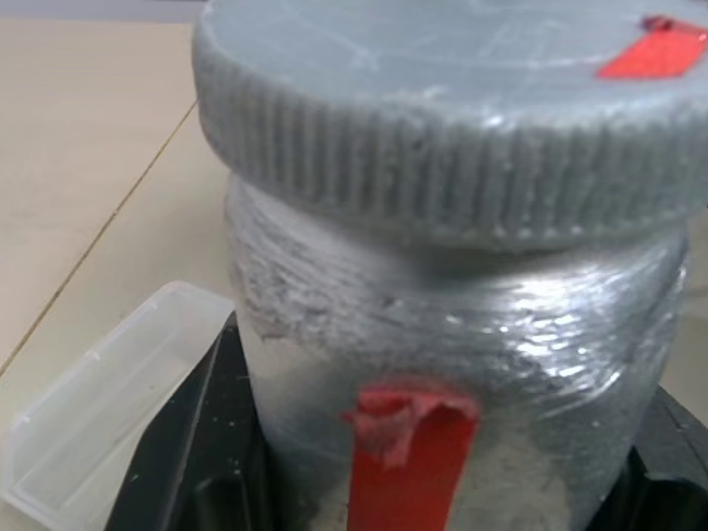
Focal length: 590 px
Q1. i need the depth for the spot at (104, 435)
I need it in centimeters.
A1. 24.3 cm

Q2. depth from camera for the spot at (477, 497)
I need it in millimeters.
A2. 57 mm

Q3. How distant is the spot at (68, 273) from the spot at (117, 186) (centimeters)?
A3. 9.1 cm

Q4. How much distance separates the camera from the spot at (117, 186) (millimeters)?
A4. 399 mm

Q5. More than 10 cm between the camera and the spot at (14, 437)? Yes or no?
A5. yes

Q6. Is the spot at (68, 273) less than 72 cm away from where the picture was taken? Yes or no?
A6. yes

